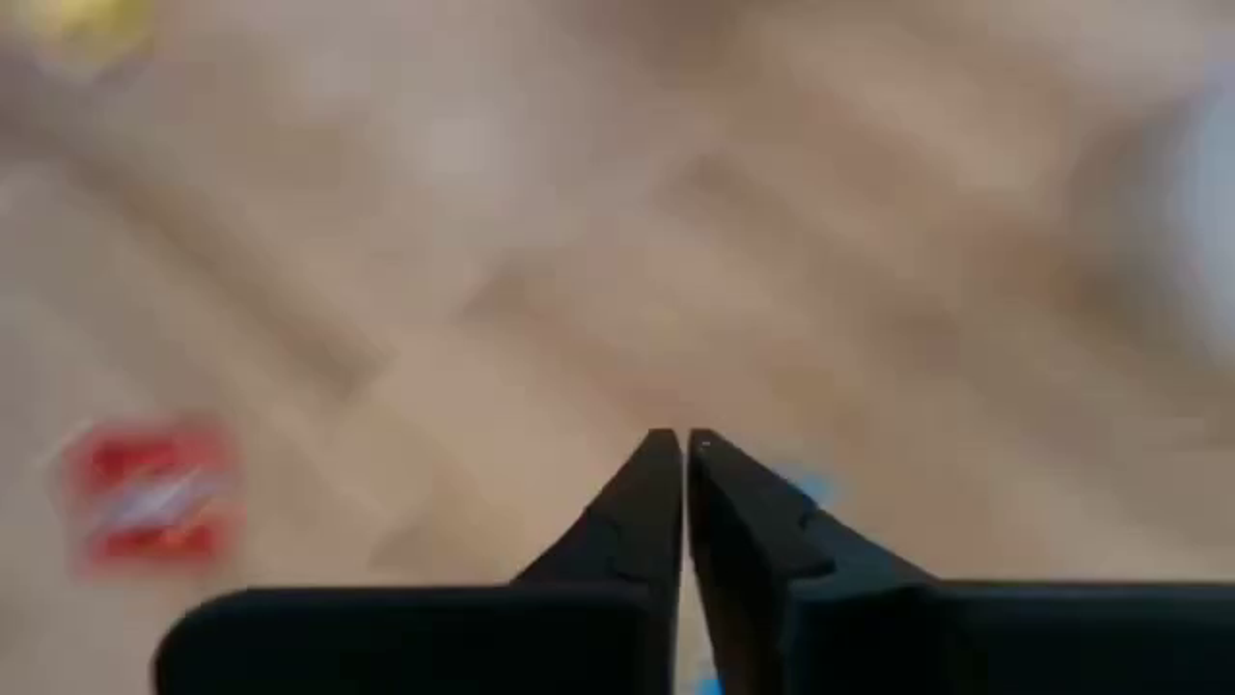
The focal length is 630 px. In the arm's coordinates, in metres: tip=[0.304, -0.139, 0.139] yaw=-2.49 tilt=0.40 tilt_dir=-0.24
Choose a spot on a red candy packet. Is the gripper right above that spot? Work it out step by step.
Red candy packet: at (147, 473)
Where the gripper would land: (750, 375)
Offset right in the image ≈ -0.291 m
Offset up in the image ≈ -0.056 m
Image right, in the arm's axes = (cos(yaw), sin(yaw)) = (cos(-2.49), sin(-2.49)) = (-0.795, -0.606)
Image up, in the arm's axes = (-sin(yaw), cos(yaw)) = (0.606, -0.795)
Move = offset right × image right + offset up × image up = -0.291 × (-0.795, -0.606) + (-0.056) × (0.606, -0.795) = (0.197, 0.221) m
Goal = tip + move = (0.304, -0.139) + (0.197, 0.221) = (0.501, 0.082) m
Length of the move = √(0.197² + 0.221²) = 0.296 m
Lined up (within 0.02 m)? 0.296 ≥ 0.02, so no
